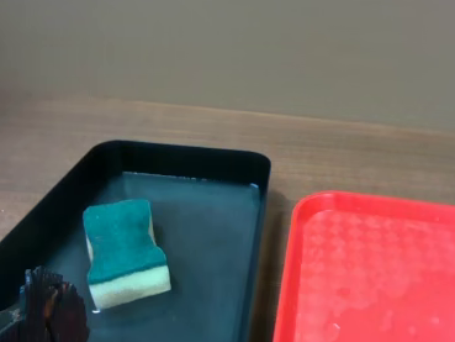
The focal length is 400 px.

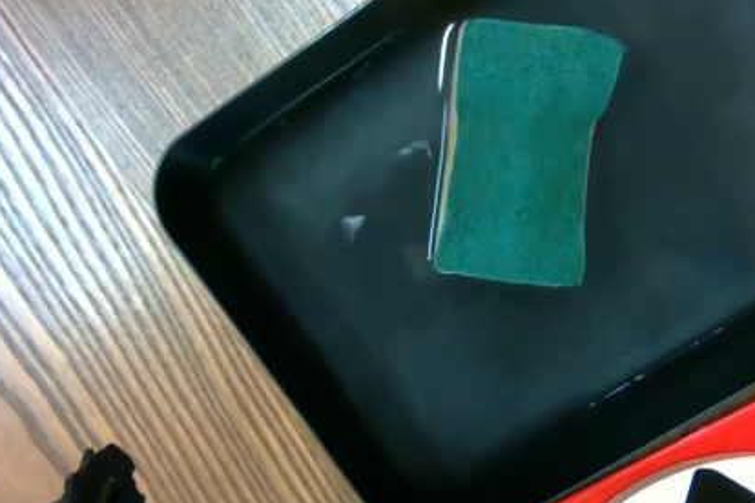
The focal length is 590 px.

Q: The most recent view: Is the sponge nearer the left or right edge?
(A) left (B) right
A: (B)
